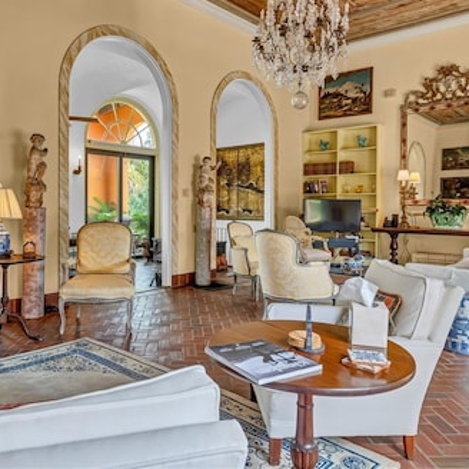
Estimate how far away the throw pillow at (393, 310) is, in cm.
246.3
